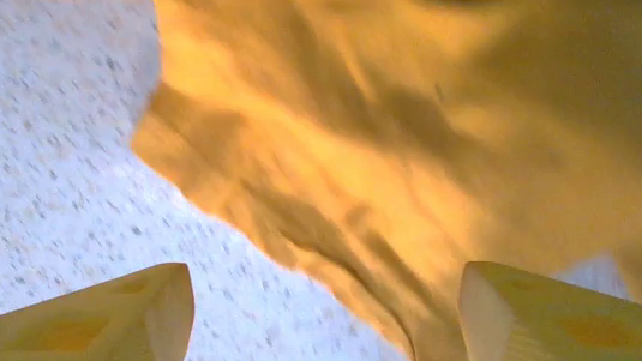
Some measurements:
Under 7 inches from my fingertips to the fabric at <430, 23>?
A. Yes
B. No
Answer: A.
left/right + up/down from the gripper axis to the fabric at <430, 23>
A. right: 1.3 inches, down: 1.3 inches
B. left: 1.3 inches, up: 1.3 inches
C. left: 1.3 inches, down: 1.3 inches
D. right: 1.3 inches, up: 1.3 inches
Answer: D.
